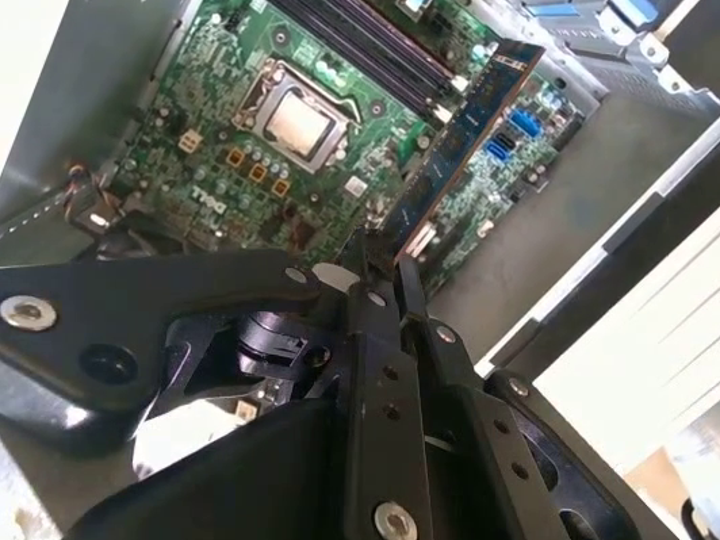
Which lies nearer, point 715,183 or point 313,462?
point 313,462

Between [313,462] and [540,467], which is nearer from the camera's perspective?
[313,462]

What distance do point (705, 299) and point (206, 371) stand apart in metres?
0.471

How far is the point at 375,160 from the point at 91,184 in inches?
7.32

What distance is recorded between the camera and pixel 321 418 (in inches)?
3.32

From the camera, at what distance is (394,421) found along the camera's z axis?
81mm

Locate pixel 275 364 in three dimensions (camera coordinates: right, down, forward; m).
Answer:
(-0.017, 0.019, 0.106)

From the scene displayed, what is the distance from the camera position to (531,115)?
1.184 feet

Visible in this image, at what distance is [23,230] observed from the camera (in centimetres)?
29.2

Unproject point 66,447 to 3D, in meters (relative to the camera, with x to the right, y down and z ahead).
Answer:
(-0.036, 0.022, 0.065)

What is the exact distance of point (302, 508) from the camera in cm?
6.8

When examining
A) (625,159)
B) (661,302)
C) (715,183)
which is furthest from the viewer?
(661,302)

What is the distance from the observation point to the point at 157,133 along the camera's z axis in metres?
0.371

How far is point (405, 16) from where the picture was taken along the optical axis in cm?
33.3

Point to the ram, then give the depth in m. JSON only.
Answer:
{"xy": [467, 134], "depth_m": 0.160}

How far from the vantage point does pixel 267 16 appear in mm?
339

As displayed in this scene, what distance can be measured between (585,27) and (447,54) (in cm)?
9.8

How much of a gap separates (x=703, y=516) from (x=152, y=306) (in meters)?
1.148
